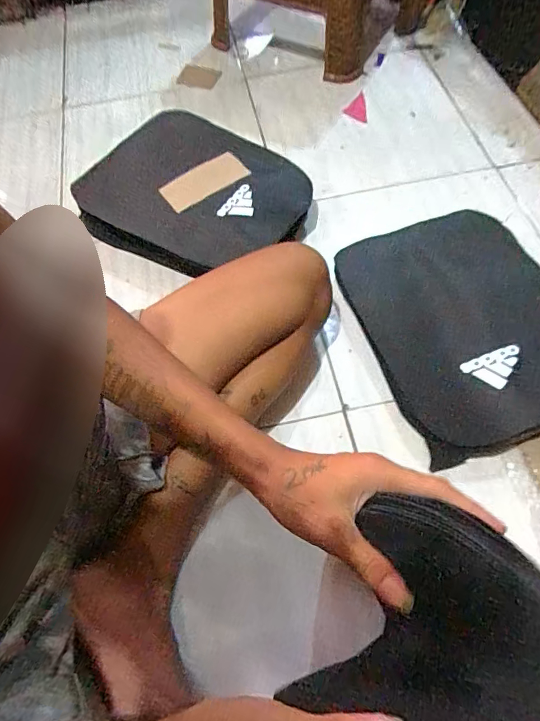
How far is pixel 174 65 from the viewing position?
1027 mm

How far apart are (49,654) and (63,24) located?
1.33m

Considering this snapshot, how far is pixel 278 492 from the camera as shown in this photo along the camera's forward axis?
31.8cm

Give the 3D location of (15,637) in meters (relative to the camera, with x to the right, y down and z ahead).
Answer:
(-0.226, 0.246, 0.397)

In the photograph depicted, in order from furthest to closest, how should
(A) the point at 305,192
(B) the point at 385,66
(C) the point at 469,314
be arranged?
(B) the point at 385,66, (A) the point at 305,192, (C) the point at 469,314

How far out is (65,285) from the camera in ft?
1.18

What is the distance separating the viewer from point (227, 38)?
1097 millimetres

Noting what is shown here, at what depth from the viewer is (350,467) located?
1.038ft

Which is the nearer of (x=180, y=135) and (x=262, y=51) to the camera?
(x=180, y=135)

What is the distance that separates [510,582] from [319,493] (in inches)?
4.83

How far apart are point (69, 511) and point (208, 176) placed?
1.848 feet

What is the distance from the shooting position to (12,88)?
1009 mm

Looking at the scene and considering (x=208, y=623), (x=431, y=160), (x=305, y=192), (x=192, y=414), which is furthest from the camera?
(x=431, y=160)

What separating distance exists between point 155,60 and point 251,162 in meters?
0.50

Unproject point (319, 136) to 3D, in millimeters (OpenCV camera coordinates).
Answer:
(99, -452, 902)

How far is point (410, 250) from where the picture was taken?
687 millimetres

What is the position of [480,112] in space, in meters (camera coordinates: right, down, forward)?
(0.431, -0.505, 0.912)

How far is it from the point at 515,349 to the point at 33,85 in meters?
1.12

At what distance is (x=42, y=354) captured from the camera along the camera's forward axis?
0.37 meters

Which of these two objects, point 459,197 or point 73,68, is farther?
point 73,68

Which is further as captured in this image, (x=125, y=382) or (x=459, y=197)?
(x=459, y=197)

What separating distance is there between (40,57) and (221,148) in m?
0.60

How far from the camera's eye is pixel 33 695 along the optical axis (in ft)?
1.27
